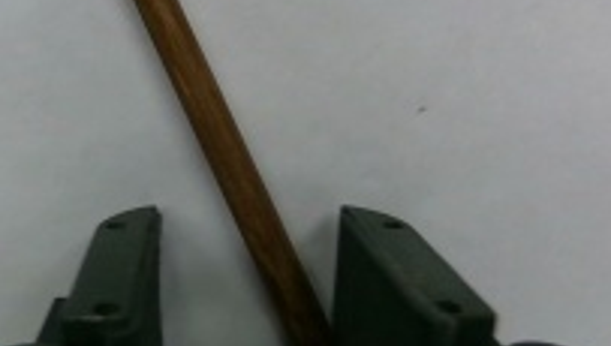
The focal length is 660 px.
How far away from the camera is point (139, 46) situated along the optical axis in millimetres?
103

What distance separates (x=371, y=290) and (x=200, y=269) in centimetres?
3.4

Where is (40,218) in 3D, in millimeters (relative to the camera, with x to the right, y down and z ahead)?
(-43, 7, 101)

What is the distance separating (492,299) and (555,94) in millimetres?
36

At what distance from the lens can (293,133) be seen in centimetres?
10.8

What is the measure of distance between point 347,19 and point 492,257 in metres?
0.05

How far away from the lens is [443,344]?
0.229ft

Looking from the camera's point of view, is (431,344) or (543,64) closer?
(431,344)

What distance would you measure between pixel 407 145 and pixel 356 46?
0.02 m

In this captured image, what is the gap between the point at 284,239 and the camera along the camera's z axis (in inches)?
4.30

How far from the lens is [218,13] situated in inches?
4.13

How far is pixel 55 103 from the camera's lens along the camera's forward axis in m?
0.10

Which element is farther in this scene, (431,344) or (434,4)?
(434,4)

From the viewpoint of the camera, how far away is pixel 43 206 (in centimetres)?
10.1

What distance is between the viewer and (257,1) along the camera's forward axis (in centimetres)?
10.6

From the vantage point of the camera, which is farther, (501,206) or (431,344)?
(501,206)

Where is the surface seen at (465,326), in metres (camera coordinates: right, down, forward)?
(0.016, 0.016, 0.070)

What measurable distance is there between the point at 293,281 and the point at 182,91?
0.119ft

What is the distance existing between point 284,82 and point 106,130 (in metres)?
0.03

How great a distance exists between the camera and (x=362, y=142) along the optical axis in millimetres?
111

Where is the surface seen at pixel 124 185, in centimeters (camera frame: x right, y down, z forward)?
(-2.9, 0.2, 10.3)
